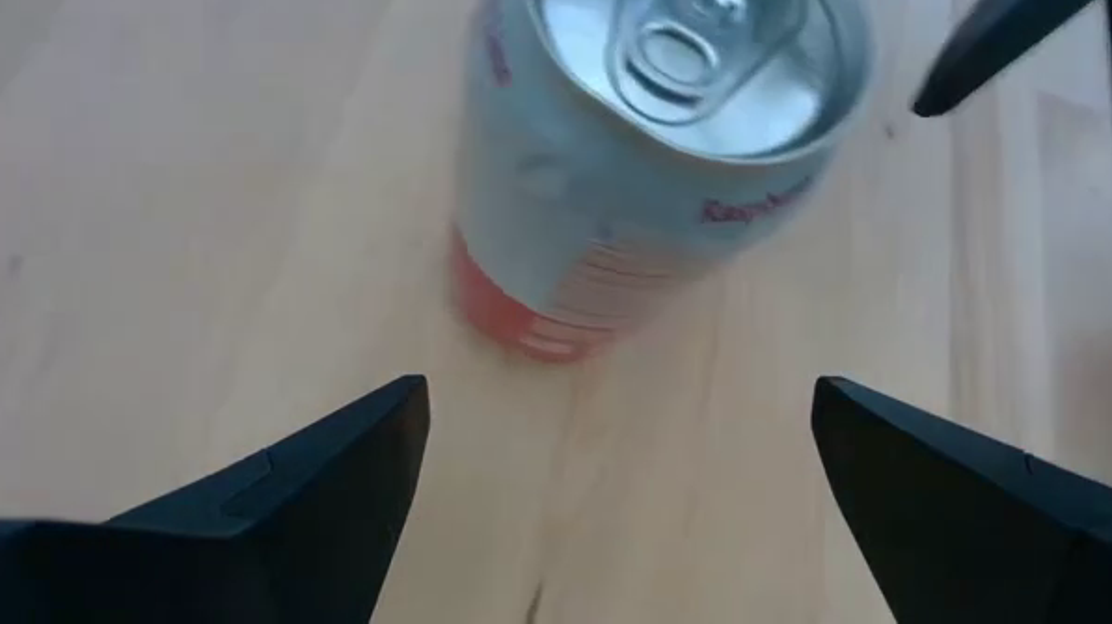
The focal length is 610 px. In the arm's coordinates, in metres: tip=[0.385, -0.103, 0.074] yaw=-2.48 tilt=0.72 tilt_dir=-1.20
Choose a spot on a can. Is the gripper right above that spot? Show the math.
Can: at (641, 187)
Where the gripper would land: (532, 442)
Offset right in the picture ≈ -0.004 m
Offset up in the picture ≈ 0.029 m
Picture right, in the arm's axes = (cos(yaw), sin(yaw)) = (cos(-2.48), sin(-2.48)) = (-0.789, -0.614)
Picture up, in the arm's axes = (-sin(yaw), cos(yaw)) = (0.614, -0.789)
Move = offset right * picture right + offset up * picture up = -0.004 * (-0.789, -0.614) + 0.029 * (0.614, -0.789) = (0.021, -0.020) m
New position = tip + move = (0.385, -0.103) + (0.021, -0.020) = (0.406, -0.123) m
Length of the move = sqrt(0.021^2 + (-0.020)^2) = 0.029 m
Lined up (within 0.02 m)? 0.029 >= 0.02, so no
